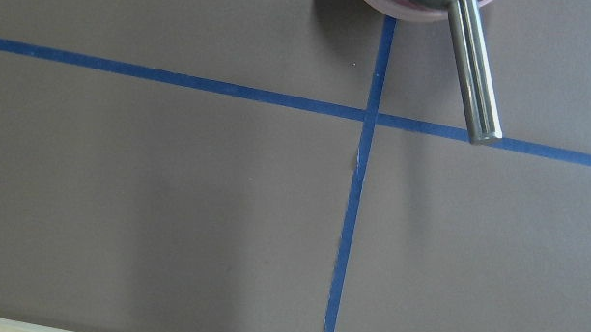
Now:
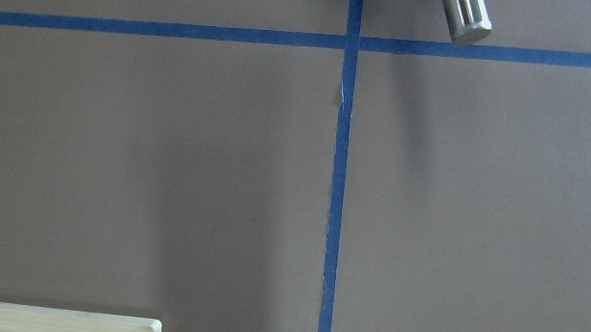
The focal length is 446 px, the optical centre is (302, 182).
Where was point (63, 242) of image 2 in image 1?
[83, 268]
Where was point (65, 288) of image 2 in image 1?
[79, 311]
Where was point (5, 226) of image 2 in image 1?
[27, 247]
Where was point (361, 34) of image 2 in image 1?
[379, 110]
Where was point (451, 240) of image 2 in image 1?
[439, 297]
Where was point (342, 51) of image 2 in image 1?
[361, 123]
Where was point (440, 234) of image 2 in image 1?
[430, 290]
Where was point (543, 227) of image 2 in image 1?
[516, 292]
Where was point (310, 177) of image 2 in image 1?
[322, 229]
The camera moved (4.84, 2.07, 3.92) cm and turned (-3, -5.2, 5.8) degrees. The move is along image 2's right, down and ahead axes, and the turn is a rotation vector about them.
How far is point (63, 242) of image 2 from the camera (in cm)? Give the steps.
Same point in image 1: (83, 268)
Lens distortion: small
With the camera's turn undone = (83, 268) rotated by (3, 5.2, -5.8) degrees = (141, 260)
Disparity in x = 141 - 63 = 78 px
Pixels from centre = 141 - 302 = -161 px
Depth = (focal length * move right - pixels from centre * move ahead) / disparity = (446 * 4.84 - (-161) * 3.92) / 78 = (2158.64 - (-631.12)) / 78 = 2789.76 / 78 = 35.8 cm
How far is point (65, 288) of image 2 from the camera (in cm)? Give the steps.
Same point in image 1: (79, 311)
Lens distortion: small
With the camera's turn undone = (79, 311) rotated by (3, 5.2, -5.8) degrees = (142, 300)
Disparity in x = 142 - 65 = 77 px
Pixels from centre = 142 - 302 = -160 px
Depth = (focal length * move right - pixels from centre * move ahead) / disparity = (446 * 4.84 - (-160) * 3.92) / 77 = (2158.64 - (-627.2)) / 77 = 2785.84 / 77 = 36.2 cm
